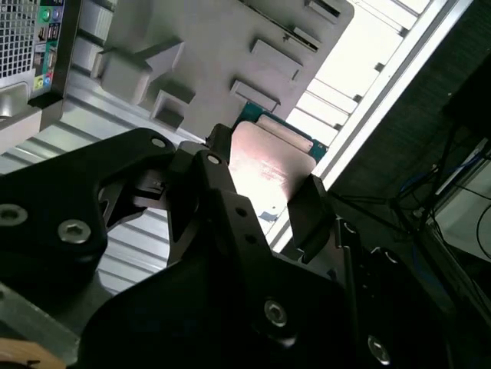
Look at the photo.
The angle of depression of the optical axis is 58°.
